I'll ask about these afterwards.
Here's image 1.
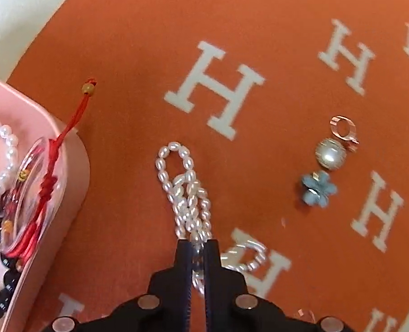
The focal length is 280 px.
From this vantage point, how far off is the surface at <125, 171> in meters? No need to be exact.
The distance between the lens and the surface at <125, 171> is 0.15m.
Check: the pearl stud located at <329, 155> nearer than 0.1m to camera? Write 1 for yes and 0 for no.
0
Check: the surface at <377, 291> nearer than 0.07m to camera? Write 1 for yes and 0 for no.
0
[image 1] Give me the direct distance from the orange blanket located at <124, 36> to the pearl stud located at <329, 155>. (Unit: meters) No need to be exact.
Going straight from the orange blanket located at <124, 36> to the pearl stud located at <329, 155> covers 0.15m.
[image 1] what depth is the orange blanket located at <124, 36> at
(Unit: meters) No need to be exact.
The orange blanket located at <124, 36> appears at a camera distance of 0.15m.
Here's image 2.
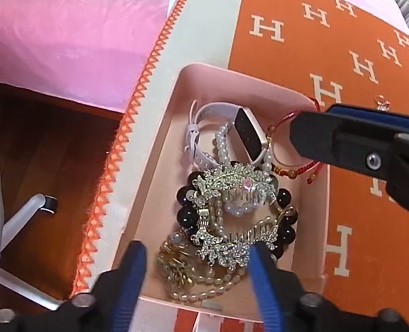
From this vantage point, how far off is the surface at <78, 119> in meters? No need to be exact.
Looking through the camera, the surface at <78, 119> is about 0.98m away.
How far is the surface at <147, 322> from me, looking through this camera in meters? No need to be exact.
The image puts the surface at <147, 322> at a depth of 0.17m.
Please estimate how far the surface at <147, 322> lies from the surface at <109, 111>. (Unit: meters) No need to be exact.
The surface at <109, 111> lies at a distance from the surface at <147, 322> of about 0.67m.
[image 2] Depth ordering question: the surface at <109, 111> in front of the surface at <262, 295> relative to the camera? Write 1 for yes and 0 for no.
0
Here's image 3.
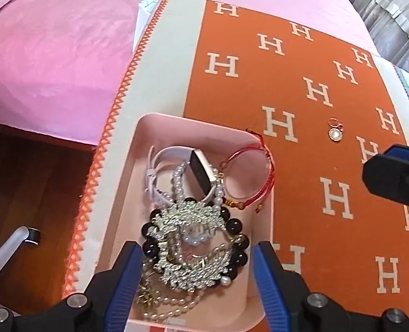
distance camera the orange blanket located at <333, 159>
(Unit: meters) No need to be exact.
From the viewpoint of this photo, the orange blanket located at <333, 159> is 0.33m away.
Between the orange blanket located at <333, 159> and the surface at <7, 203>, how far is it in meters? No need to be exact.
The orange blanket located at <333, 159> lies at a distance from the surface at <7, 203> of about 1.04m.
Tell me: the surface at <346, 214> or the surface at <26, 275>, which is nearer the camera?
From the camera's viewpoint, the closer of the surface at <346, 214> and the surface at <26, 275> is the surface at <346, 214>.
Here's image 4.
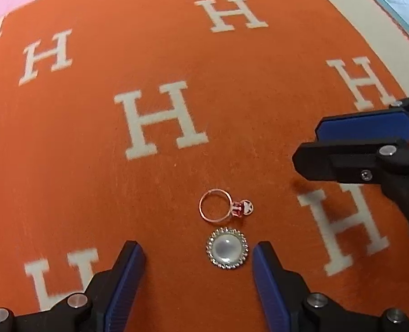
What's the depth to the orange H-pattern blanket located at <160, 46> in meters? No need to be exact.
Along the camera's viewing axis, the orange H-pattern blanket located at <160, 46> is 0.18m out.
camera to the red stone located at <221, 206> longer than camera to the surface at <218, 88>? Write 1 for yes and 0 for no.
0
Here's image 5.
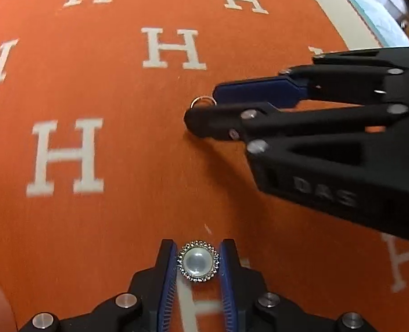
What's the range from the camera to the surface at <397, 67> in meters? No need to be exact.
As far as I can tell, the surface at <397, 67> is 0.10m from the camera.
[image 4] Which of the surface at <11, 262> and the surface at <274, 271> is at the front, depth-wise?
Comparing the surface at <11, 262> and the surface at <274, 271>, the smaller distance from the camera belongs to the surface at <274, 271>.
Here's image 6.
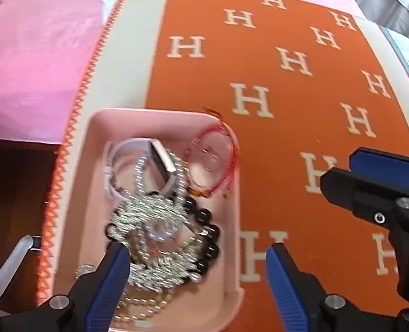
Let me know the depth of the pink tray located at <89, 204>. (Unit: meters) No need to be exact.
From the viewpoint of this photo, the pink tray located at <89, 204> is 0.24m away.
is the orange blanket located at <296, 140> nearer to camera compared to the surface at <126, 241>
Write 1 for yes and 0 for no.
0
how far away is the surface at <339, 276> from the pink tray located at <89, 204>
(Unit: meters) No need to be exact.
The 3D distance between the pink tray located at <89, 204> and the surface at <339, 276> comes to 0.25m.
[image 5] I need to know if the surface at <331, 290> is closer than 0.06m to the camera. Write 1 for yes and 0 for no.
0
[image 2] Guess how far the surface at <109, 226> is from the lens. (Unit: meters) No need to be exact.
The surface at <109, 226> sits 0.20m from the camera.
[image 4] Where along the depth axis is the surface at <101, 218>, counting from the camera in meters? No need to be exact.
The image puts the surface at <101, 218> at a depth of 0.13m.
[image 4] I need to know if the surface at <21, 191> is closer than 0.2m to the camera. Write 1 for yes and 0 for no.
1
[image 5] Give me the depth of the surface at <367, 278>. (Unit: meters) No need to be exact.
The depth of the surface at <367, 278> is 0.15m.
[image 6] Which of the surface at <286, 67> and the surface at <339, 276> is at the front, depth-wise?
Out of the surface at <286, 67> and the surface at <339, 276>, closest to the camera is the surface at <339, 276>.
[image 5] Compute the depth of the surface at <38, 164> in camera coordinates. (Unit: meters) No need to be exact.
Looking through the camera, the surface at <38, 164> is about 0.14m away.
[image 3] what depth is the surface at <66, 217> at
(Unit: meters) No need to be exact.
The distance between the lens and the surface at <66, 217> is 0.87m.
